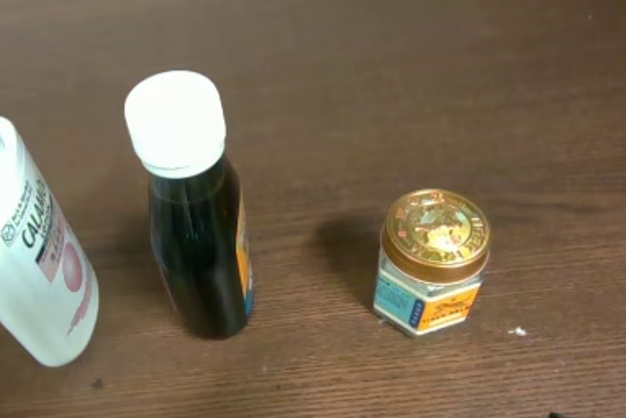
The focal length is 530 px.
> To place the dark bottle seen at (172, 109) at the jar, which direction across the image would it travel, left or right?
right
> Image question: is the dark bottle up or down from the jar?
up
> Robot gripper fingers open to 20 mm: is the jar too wide to fit between them? Answer yes or no.
yes
